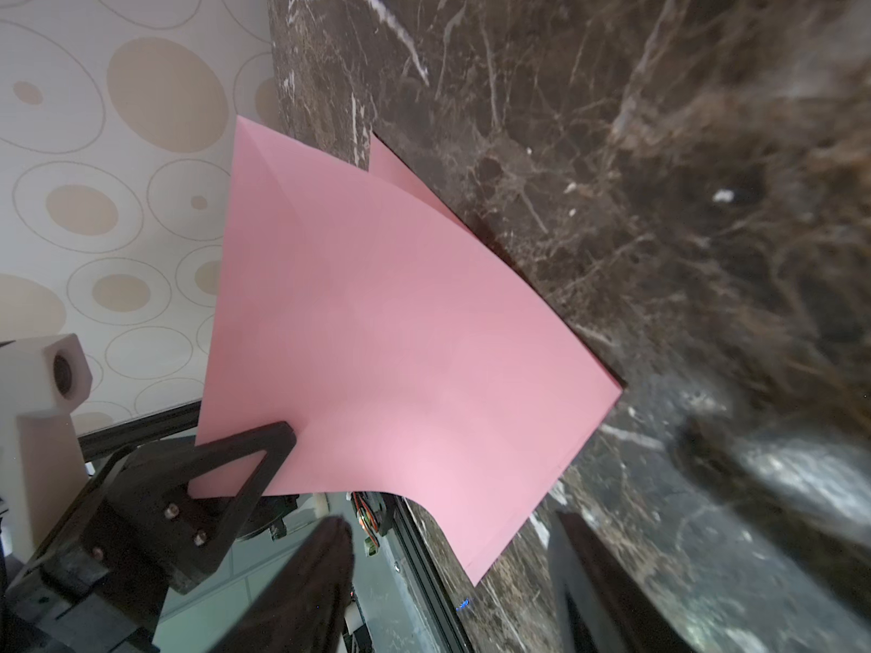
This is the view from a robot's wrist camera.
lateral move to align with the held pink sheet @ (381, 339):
35 millimetres to the left
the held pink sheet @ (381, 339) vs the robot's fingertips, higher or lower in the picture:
higher
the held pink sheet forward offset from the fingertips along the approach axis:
99 millimetres
